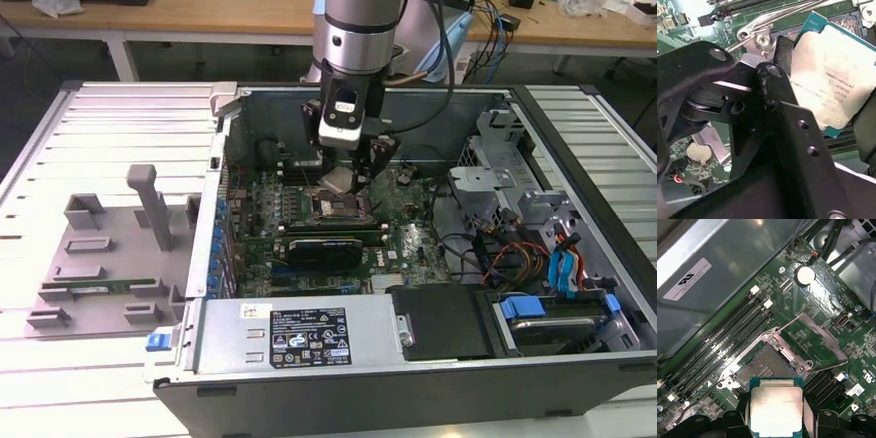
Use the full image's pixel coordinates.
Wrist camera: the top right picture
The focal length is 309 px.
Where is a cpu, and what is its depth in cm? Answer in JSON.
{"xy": [836, 83], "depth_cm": 14.5}
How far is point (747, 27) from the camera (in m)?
0.205
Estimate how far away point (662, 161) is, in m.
0.062
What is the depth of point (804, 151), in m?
0.077
